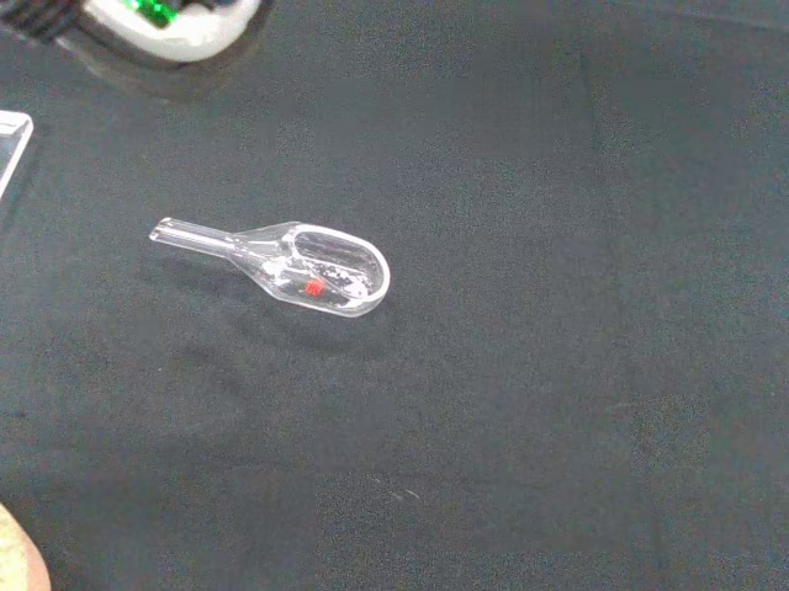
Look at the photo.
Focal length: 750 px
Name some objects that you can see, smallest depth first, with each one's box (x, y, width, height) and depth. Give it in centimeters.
small red object: [306, 279, 19, 20], 33.8 cm
clear plastic scoop: [150, 218, 240, 100], 34.0 cm
clear plastic tray: [0, 111, 33, 87], 37.4 cm

